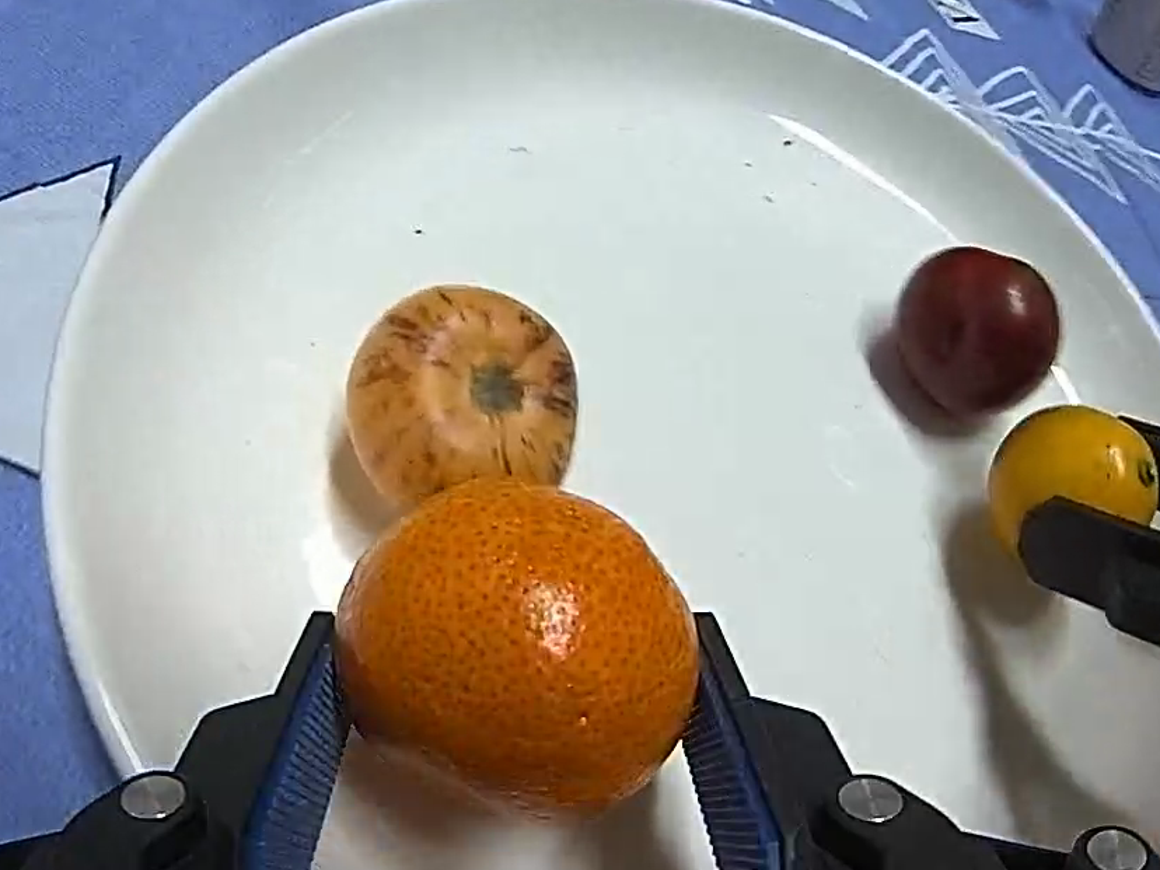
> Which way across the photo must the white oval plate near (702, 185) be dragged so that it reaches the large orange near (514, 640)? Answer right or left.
left
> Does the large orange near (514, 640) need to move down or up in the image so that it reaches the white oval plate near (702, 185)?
up
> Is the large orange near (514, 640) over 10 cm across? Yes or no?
no
